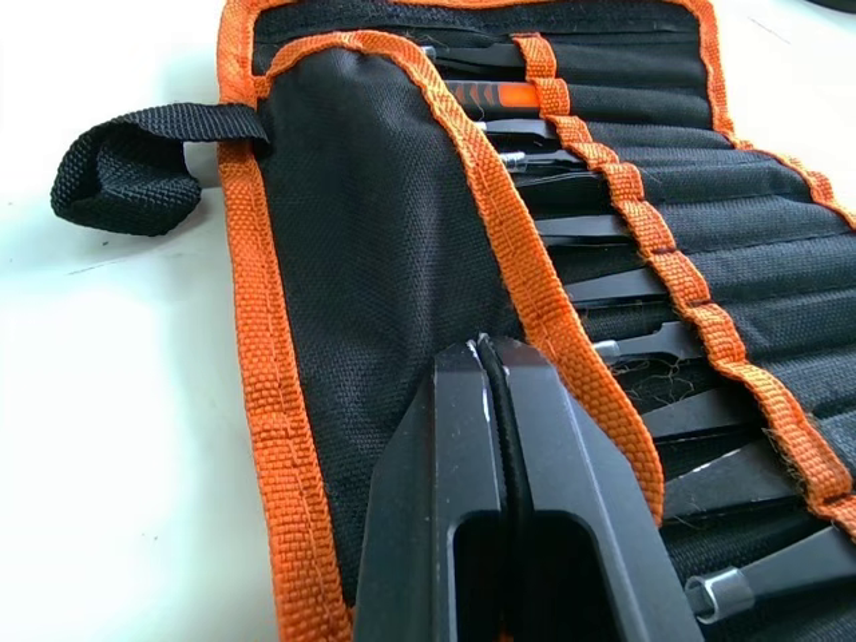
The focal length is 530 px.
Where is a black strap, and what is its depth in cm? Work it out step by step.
Position in the image: (126, 181)
Edges: (55, 211), (261, 125)
Span in the image = sqrt((261 - 55)**2 + (211 - 125)**2) = 223 px
True span ~ 4.7 cm
Depth = focal length * true span / span in the image = 530 * 4.7 / 223 = 11.2 cm
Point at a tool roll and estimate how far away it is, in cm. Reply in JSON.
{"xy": [450, 173], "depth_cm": 11.8}
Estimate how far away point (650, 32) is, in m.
0.184
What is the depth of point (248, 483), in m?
0.092
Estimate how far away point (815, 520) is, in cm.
9.0
